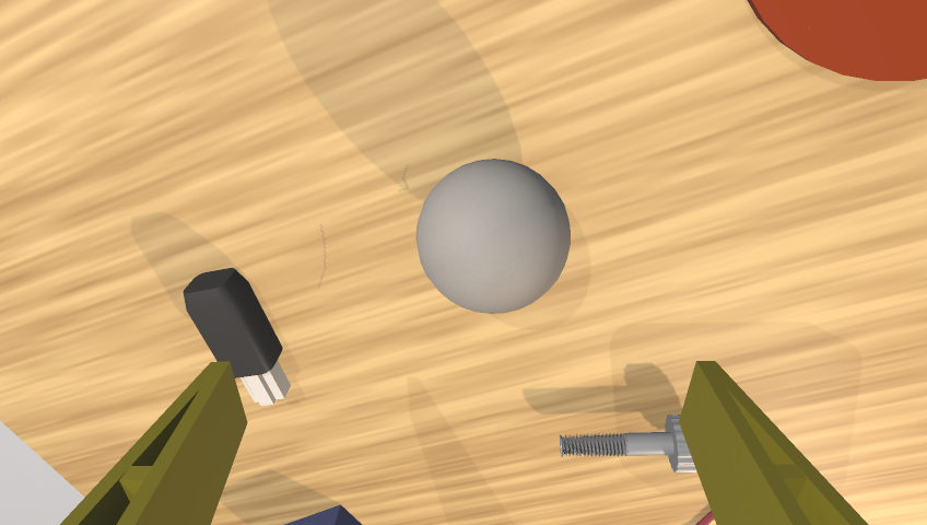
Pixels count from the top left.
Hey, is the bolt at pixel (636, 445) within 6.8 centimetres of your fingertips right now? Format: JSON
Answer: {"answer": false}
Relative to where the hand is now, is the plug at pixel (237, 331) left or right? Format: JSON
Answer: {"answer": "left"}
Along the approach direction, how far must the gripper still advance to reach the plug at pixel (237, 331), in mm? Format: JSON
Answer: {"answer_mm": 57}
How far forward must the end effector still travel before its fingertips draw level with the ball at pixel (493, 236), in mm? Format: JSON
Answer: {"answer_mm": 28}
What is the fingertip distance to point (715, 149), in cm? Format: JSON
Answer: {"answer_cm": 9.5}
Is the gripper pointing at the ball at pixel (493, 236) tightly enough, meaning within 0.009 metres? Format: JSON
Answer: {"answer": false}
